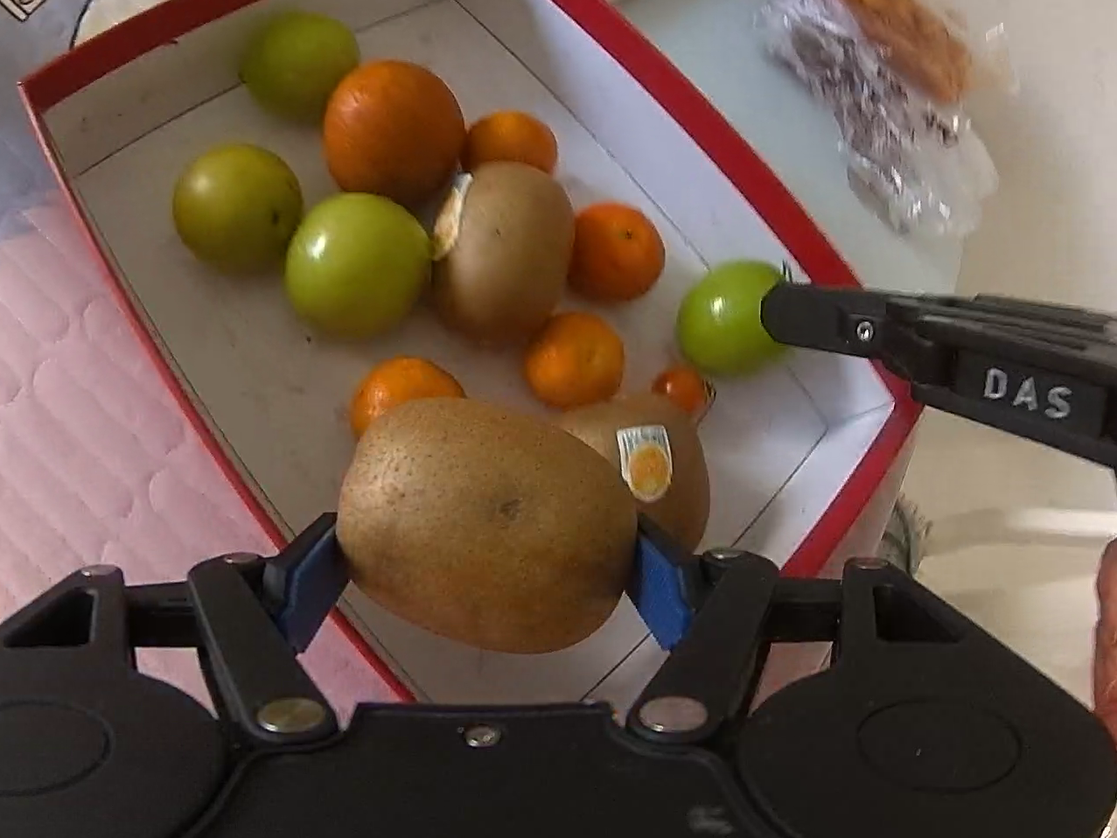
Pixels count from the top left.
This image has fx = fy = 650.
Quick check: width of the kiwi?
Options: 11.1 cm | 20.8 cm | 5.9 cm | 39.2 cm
5.9 cm
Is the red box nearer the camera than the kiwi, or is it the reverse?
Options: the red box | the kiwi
the kiwi
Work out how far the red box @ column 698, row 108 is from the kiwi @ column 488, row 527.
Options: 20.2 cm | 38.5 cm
20.2 cm
